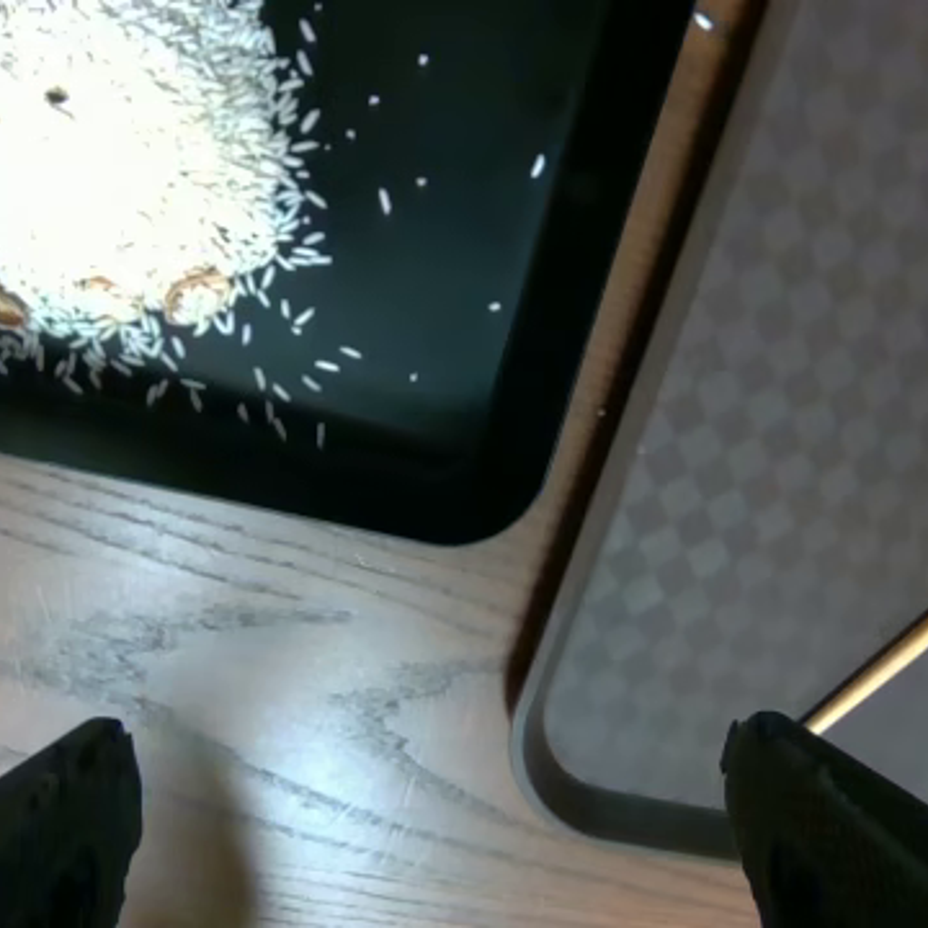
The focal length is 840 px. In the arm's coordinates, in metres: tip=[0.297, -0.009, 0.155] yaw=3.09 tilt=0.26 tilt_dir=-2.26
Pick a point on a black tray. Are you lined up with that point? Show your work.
Black tray: at (542, 76)
Spot straight below the gripper: (338, 446)
Error right in the image ≈ 0.058 m
Error up in the image ≈ 0.104 m
Image right, in the arm's axes = (cos(yaw), sin(yaw)) = (cos(3.09), sin(3.09)) = (-0.999, 0.052)
Image up, in the arm's axes = (-sin(yaw), cos(yaw)) = (-0.052, -0.999)
Move = error right · image right + error up · image up = 0.058 · (-0.999, 0.052) + 0.104 · (-0.052, -0.999) = (-0.063, -0.101) m
Goal = tip + move = (0.297, -0.009) + (-0.063, -0.101) = (0.234, -0.110) m
Length of the move = √((-0.063)² + (-0.101)²) = 0.119 m
Lined up (within 0.02 m)? 0.119 ≥ 0.02, so no
